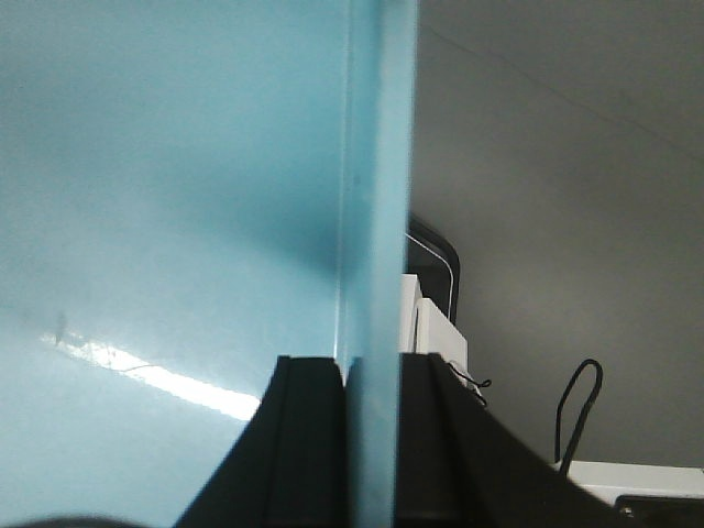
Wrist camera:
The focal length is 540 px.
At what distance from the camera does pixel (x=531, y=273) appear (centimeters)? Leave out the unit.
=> 96.3
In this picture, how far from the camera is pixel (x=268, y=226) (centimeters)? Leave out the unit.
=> 17.4
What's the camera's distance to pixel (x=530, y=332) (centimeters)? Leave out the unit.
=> 97.9
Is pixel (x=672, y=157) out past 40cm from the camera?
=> yes
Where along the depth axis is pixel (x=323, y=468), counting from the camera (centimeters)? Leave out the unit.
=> 7.9
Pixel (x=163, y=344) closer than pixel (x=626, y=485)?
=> yes
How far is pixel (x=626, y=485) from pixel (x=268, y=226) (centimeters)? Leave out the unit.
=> 50.0
